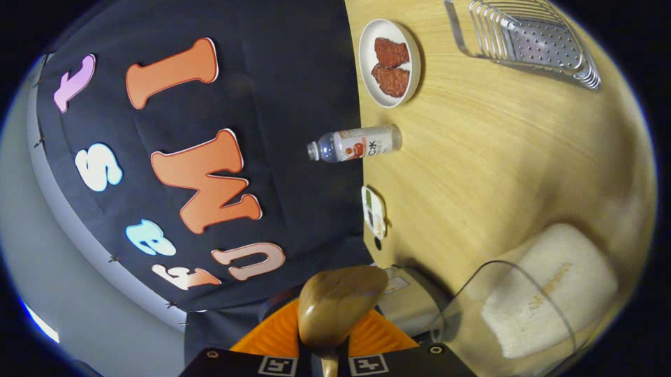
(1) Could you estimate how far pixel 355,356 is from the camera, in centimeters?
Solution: From the lens, pixel 355,356 is about 7.1 centimeters away.
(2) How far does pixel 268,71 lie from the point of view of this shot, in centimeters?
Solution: The range from the camera to pixel 268,71 is 53.6 centimeters.
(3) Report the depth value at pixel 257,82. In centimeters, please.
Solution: The z-distance from the camera to pixel 257,82 is 54.5 centimeters.
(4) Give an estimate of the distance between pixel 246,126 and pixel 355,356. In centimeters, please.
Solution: In the real scene, pixel 246,126 and pixel 355,356 are separated by 67.6 centimeters, point to point.
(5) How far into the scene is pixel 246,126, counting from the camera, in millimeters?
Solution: Seen from the camera, pixel 246,126 lies at a depth of 613 millimeters.
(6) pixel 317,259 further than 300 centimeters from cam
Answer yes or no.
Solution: No.
